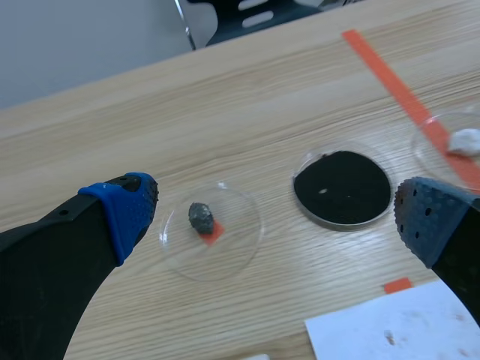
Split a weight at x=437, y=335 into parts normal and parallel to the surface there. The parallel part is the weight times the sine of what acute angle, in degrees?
about 1 degree

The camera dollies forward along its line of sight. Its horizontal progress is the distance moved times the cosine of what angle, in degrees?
about 53 degrees

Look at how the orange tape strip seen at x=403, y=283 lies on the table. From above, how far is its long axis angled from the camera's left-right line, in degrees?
about 13 degrees

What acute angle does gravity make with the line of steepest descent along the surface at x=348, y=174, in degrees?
about 88 degrees

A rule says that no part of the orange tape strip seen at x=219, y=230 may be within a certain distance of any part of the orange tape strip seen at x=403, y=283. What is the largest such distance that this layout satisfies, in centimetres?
about 13.5 cm

